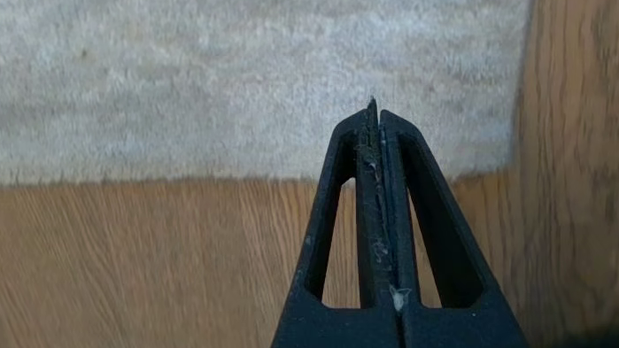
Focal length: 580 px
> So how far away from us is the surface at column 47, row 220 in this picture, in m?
0.531 m from the camera.
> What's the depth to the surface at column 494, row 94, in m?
Looks like 0.435 m.
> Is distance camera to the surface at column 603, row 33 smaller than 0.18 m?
no
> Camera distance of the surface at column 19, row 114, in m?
That's 0.476 m.
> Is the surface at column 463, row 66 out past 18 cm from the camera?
yes
